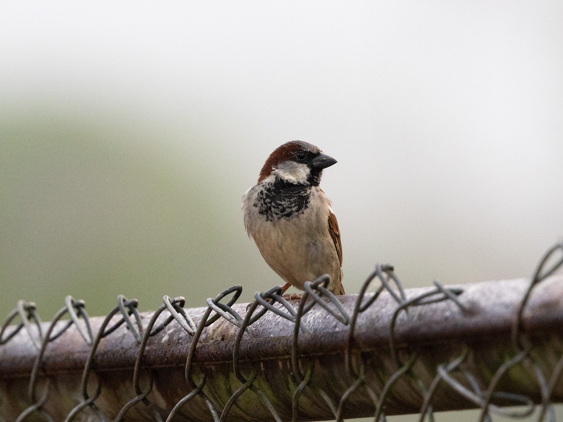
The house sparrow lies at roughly 55.9 centimetres from the camera.
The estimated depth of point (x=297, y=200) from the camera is 56.5 centimetres.
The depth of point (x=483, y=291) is 33.4 centimetres.
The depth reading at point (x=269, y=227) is 55.9 centimetres.
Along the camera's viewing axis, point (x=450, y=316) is 33.5 centimetres out.
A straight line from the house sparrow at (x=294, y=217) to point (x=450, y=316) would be 23.2 centimetres long.
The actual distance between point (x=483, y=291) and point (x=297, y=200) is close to 24.1 centimetres.
